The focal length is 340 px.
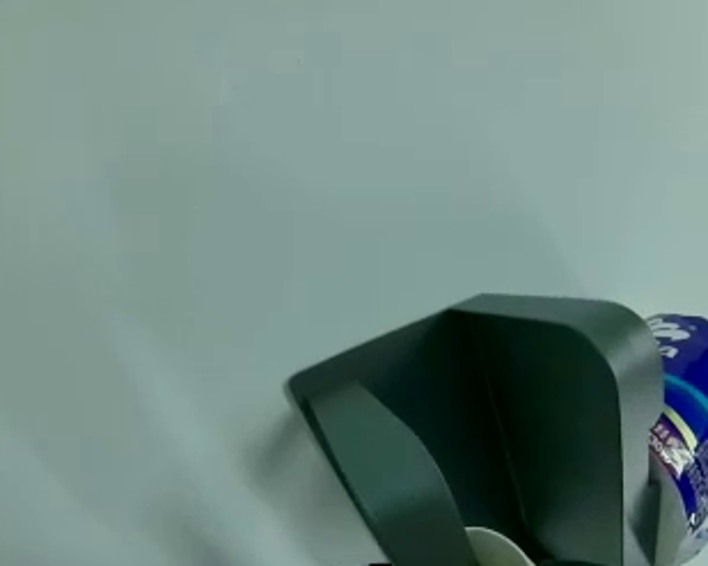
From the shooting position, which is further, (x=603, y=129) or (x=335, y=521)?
(x=603, y=129)

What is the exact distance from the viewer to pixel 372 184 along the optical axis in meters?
0.151

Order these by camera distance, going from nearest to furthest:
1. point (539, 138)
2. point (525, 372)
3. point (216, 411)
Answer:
point (525, 372) → point (216, 411) → point (539, 138)

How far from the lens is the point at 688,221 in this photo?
185mm

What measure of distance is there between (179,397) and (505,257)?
0.512 ft

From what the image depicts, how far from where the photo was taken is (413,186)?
15.4cm

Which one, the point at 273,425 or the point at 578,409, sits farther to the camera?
the point at 273,425

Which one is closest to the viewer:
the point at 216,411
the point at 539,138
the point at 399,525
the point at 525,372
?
the point at 399,525

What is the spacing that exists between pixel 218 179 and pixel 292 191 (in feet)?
0.093

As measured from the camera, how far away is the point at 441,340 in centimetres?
15.1

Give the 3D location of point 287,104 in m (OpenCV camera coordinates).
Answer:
(-0.029, -0.073, 0.147)

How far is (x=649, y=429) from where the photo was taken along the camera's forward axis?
0.065m

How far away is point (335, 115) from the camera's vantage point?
150mm

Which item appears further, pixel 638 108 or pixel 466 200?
pixel 638 108

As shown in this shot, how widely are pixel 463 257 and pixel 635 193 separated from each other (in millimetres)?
130

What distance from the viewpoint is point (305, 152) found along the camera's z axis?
14.8 cm

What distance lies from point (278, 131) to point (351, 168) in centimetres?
3.2

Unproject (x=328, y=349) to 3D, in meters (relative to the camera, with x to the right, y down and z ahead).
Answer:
(-0.011, 0.027, 0.146)

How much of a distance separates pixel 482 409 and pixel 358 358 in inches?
2.64

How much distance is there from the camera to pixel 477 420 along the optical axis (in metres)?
0.153

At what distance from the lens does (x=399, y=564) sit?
6.7cm

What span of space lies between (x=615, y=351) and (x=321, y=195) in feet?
0.395

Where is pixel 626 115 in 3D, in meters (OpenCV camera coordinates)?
(0.156, -0.118, 0.176)
